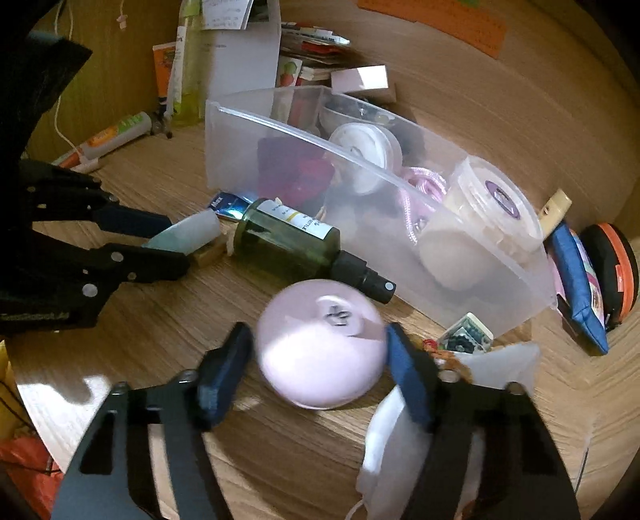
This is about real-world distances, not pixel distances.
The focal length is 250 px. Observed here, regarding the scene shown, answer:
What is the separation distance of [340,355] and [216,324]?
0.074 m

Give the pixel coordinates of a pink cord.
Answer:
[420,187]

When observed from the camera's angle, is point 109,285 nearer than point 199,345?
Yes

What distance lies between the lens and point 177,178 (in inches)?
7.69

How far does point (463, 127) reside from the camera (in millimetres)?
254

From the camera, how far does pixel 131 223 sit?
0.121m

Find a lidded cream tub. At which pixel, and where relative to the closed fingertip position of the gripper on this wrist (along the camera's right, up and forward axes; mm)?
(487, 199), offset (82, 68, -34)

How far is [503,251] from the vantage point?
93mm

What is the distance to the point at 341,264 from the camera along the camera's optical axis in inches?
5.08

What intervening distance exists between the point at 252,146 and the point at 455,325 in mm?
165

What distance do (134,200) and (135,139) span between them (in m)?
0.156

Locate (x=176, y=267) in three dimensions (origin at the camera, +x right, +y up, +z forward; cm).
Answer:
(-8.0, -0.1, 12.5)

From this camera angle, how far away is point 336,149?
0.365ft

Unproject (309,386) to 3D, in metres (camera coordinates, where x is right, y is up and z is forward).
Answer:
(-0.002, -0.045, 0.085)

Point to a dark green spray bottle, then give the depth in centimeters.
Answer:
(291, 236), 12.6 centimeters

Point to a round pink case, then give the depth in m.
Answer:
(320, 352), 0.089 m

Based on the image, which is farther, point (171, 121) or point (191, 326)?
point (171, 121)

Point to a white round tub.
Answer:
(364, 154)

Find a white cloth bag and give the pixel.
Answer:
[503,368]

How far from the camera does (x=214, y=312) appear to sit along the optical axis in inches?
5.10

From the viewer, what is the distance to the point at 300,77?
0.727 feet

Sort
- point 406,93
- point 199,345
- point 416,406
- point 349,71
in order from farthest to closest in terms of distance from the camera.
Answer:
1. point 406,93
2. point 349,71
3. point 199,345
4. point 416,406

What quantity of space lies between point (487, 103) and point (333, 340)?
348 millimetres
